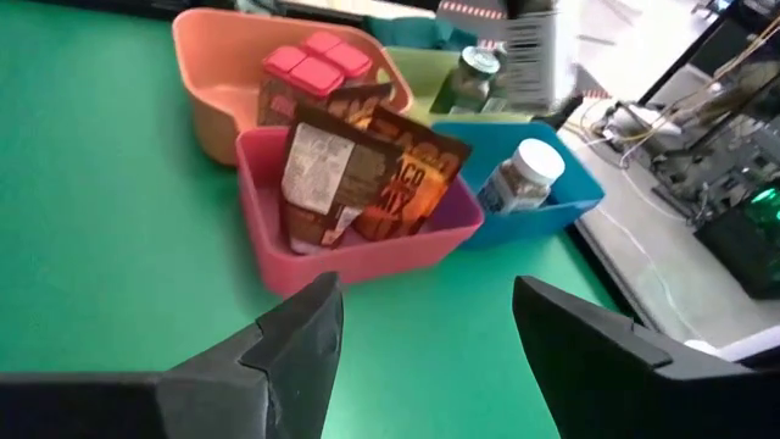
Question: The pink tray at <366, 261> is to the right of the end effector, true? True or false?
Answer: False.

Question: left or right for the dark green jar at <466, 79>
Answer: Right.

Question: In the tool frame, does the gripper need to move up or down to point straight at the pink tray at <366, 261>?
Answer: Down.

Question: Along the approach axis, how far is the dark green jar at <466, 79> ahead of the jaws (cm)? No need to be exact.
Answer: 37 centimetres.

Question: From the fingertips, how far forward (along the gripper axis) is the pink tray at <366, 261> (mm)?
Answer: 175 millimetres.

